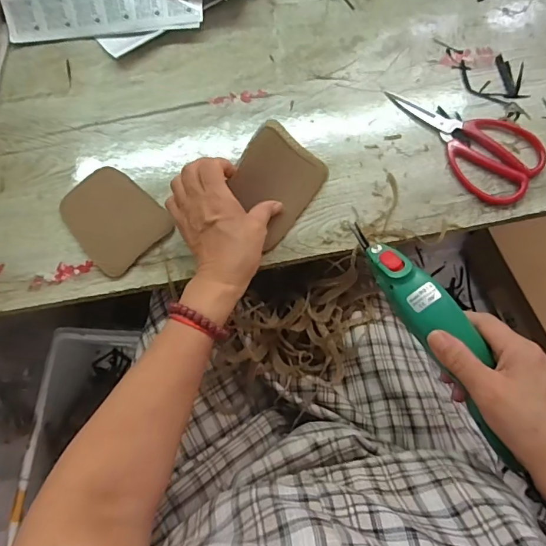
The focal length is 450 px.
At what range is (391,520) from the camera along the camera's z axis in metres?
0.257

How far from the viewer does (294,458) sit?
39.4 cm

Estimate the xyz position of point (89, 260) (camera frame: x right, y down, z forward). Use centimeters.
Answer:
(-19.6, -1.6, 50.3)

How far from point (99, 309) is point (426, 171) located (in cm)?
68.7

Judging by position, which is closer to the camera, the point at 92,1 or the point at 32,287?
the point at 32,287

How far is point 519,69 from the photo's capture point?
1.729ft

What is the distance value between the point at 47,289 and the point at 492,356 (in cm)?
43.8

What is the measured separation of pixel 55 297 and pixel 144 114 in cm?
23.9

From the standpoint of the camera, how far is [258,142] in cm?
46.4

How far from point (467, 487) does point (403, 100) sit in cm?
41.7

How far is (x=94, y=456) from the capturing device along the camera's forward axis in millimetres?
340

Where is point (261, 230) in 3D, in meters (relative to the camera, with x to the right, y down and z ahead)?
(-0.010, -0.042, 0.441)

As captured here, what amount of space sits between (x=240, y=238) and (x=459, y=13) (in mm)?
431

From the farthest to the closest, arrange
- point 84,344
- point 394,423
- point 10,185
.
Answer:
1. point 84,344
2. point 10,185
3. point 394,423

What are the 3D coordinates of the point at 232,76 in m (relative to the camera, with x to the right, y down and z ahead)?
(-0.049, -0.247, 0.554)

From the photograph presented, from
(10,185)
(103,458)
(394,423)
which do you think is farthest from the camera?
(10,185)

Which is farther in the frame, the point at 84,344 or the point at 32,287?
the point at 84,344

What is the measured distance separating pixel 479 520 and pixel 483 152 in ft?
1.248

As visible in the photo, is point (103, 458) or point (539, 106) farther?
point (539, 106)

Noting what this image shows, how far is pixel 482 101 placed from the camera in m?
0.515

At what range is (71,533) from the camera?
30.5cm

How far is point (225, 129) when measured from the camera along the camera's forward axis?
1.743 ft

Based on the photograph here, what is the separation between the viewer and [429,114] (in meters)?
0.514
